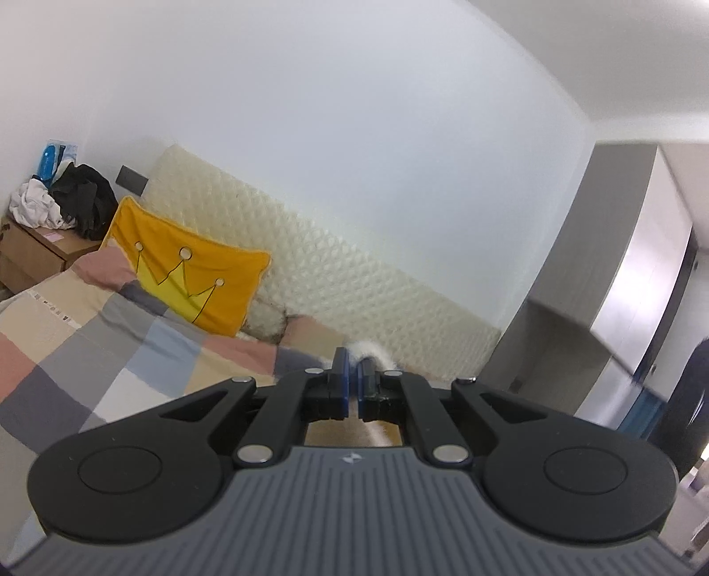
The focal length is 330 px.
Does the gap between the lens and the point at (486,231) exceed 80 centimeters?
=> yes
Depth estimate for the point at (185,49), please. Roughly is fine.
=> I'd estimate 115 centimeters.
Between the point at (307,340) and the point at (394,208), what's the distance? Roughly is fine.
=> 71 centimeters
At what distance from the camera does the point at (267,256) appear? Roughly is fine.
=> Depth: 131 centimeters.
